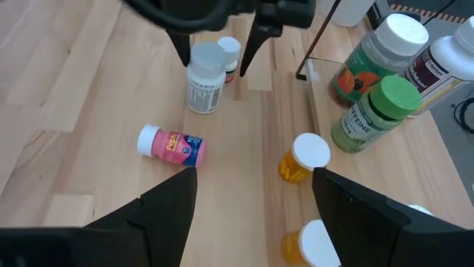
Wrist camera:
Operator: Split the photo with one vertical cut so the white cap at pixel column 402, row 34 and the pink bottle at pixel column 178, row 147 land in different parts: is the white cap at pixel column 402, row 34 in the right or left part?
1. right 2. left
Robot: 1.
Operator: From the camera's view, which side of the white cap at pixel column 402, row 34 faces away from the pink bottle at pixel column 178, row 147, left or right, so a sideways reach there won't hit the pink bottle at pixel column 178, row 147?
1. left 2. right
Robot: 2.
